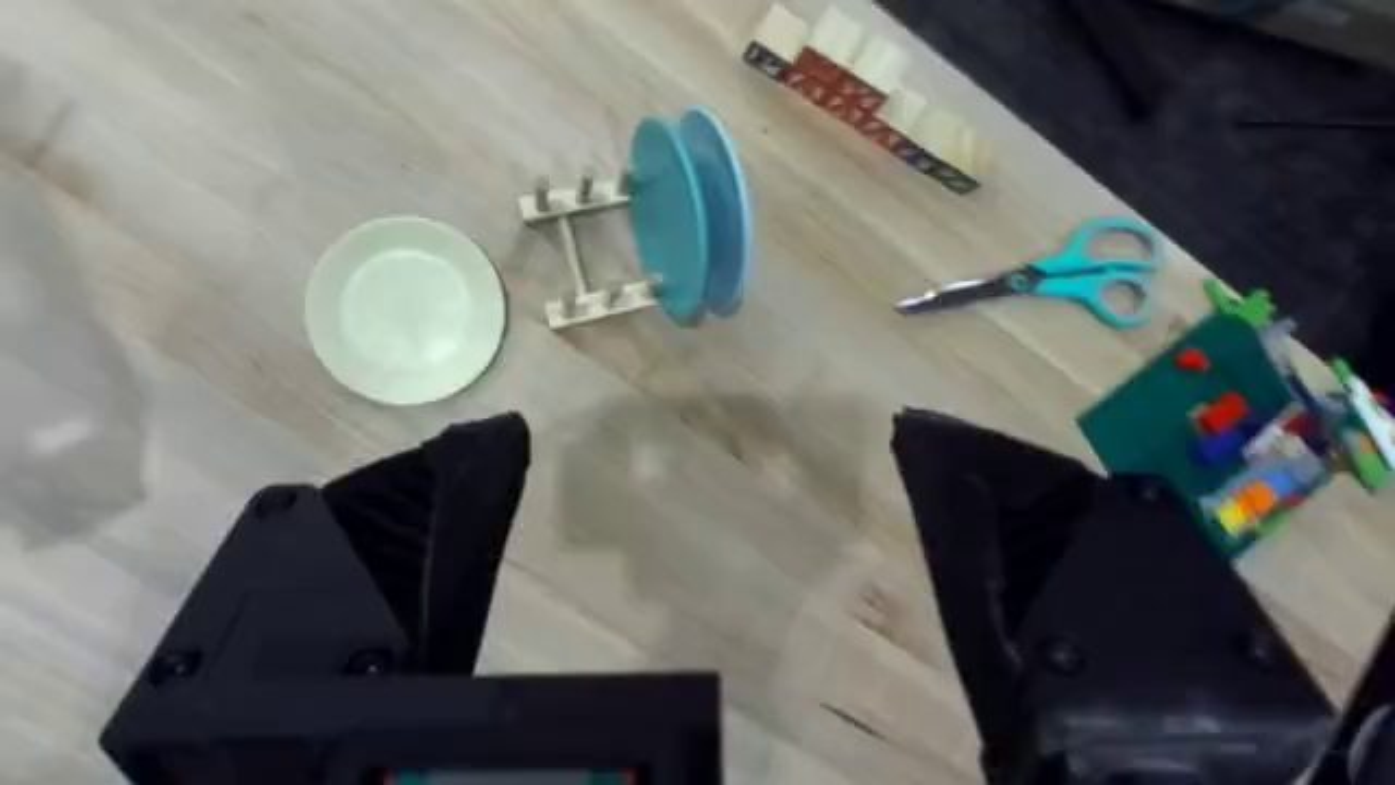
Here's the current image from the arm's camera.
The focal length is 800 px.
The cream plate located at [404, 295]: how wide?
115 millimeters
